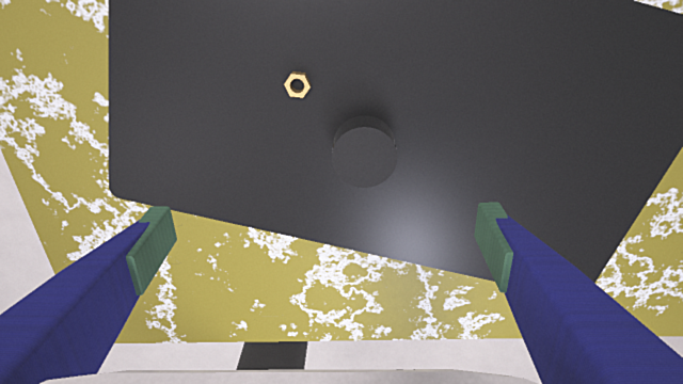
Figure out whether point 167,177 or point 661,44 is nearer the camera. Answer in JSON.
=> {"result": "point 661,44"}
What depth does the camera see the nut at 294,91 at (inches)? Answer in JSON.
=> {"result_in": 15.2}
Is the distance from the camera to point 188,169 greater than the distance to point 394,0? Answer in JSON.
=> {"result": true}
